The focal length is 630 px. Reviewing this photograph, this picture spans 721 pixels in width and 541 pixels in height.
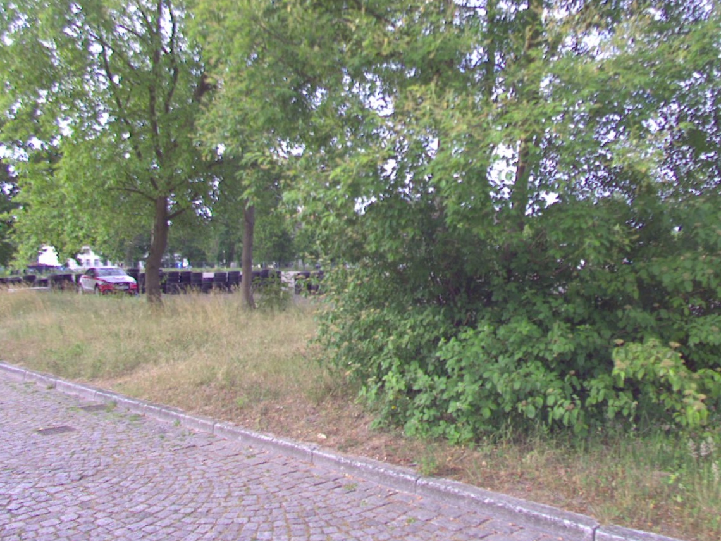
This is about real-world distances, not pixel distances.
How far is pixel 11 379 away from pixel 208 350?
2.92 metres

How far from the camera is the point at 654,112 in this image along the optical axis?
13.9ft

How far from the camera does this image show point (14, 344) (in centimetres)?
1178

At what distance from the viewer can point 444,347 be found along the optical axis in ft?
18.6

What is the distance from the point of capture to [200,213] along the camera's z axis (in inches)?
670

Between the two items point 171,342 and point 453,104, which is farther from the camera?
point 171,342

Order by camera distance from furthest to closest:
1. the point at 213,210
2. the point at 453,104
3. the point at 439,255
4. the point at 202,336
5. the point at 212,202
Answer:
the point at 213,210, the point at 212,202, the point at 202,336, the point at 439,255, the point at 453,104

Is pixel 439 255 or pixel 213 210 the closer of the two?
pixel 439 255

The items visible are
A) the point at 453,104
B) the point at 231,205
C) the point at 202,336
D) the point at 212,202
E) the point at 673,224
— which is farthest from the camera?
the point at 231,205

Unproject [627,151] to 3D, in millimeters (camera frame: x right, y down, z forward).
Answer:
(1551, -670, 3557)

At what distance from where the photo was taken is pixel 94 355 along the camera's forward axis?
941 centimetres

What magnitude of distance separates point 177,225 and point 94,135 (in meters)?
6.54

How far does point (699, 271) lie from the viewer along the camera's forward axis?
4.48 meters

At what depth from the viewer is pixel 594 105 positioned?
4.02 meters

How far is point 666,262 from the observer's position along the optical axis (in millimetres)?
4896

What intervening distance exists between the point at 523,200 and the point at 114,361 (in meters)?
6.93

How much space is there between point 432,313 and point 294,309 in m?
6.62

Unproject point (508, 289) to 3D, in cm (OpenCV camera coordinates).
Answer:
(131, 16, 553)

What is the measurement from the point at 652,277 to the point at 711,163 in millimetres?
2518

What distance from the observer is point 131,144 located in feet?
45.2

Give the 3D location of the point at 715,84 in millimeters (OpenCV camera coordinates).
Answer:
(2634, -1337, 4493)

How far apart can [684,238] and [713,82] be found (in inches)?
49.6

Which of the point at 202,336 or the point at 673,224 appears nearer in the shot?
the point at 673,224
